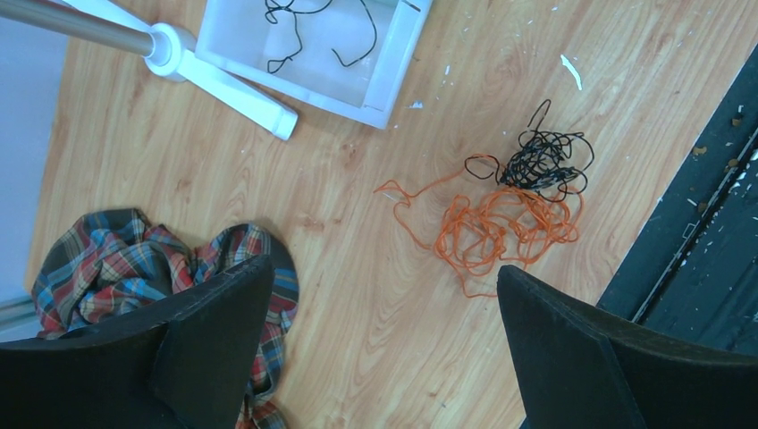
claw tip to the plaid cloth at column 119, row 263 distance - 42 cm
